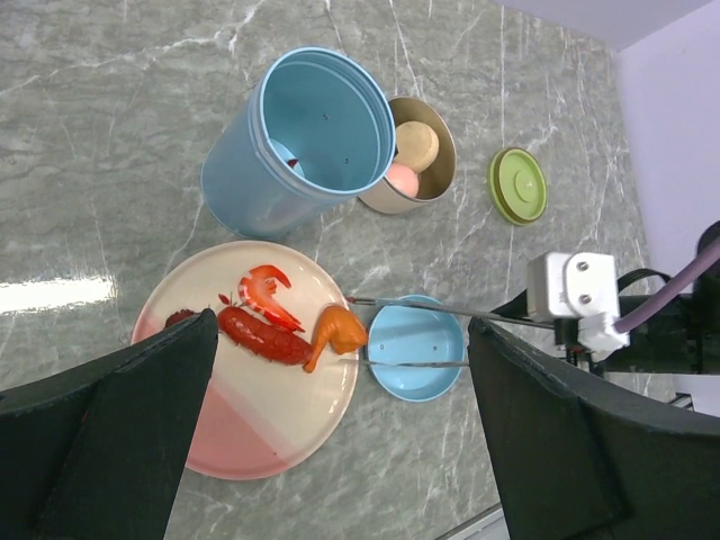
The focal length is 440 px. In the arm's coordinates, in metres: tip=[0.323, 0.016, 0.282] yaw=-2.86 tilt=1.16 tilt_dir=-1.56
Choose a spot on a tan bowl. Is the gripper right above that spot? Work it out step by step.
Tan bowl: at (384, 197)
Spot straight below the gripper: (185, 346)
Gap right in the picture ≈ 0.177 m
Gap up in the picture ≈ 0.160 m
Picture right, in the arm's axes = (cos(yaw), sin(yaw)) = (cos(-2.86), sin(-2.86)) = (-0.961, -0.278)
Picture up, in the arm's axes = (-sin(yaw), cos(yaw)) = (0.278, -0.961)
Move = gap right × picture right + gap up × picture up = 0.177 × (-0.961, -0.278) + 0.160 × (0.278, -0.961) = (-0.126, -0.203) m
New position = tip + move = (0.323, 0.016) + (-0.126, -0.203) = (0.197, -0.187) m
Distance to move = √((-0.126)² + (-0.203)²) = 0.239 m
Lined up (within 0.02 m)? 0.239 ≥ 0.02, so no
